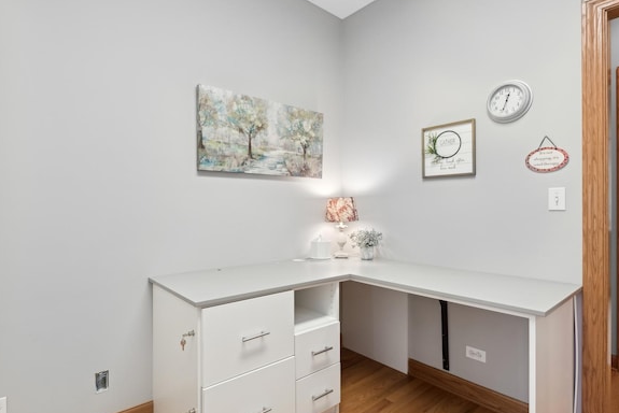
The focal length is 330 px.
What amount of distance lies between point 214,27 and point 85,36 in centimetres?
73

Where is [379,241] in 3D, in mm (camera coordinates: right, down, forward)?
(509, 255, 2449)

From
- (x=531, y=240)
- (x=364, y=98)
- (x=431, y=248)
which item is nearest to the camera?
(x=531, y=240)

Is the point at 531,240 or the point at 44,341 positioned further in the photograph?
the point at 531,240

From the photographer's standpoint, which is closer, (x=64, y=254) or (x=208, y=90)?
(x=64, y=254)

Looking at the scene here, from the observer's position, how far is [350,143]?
2.65 metres

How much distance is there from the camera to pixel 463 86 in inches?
79.3

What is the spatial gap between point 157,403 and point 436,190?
1995 millimetres

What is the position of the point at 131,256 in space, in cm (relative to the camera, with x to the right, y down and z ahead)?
(-92, 26, 167)

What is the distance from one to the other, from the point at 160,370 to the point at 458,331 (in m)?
1.71

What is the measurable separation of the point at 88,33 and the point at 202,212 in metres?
1.05

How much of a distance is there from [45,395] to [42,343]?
23 cm

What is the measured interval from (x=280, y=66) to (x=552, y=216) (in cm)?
186

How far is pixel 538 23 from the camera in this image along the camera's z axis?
1727 mm

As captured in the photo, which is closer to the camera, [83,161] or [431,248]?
[83,161]

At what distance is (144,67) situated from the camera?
172cm

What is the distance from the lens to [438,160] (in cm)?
212

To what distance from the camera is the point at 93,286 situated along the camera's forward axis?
1.56m

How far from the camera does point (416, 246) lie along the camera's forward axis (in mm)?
2246

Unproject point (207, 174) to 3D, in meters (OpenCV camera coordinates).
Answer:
(-0.62, -0.19, 1.96)

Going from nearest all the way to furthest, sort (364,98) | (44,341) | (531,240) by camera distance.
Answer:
(44,341), (531,240), (364,98)

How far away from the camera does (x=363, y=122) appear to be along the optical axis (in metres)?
2.56

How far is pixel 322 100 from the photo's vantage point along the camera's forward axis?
2.58m
